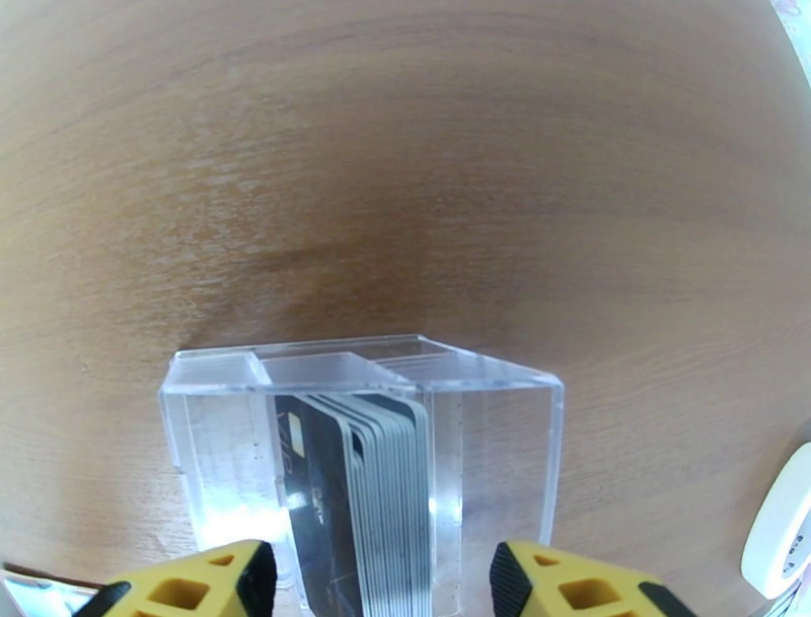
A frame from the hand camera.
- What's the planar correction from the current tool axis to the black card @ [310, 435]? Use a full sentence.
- Move the gripper 22 millimetres to the left and 22 millimetres up.
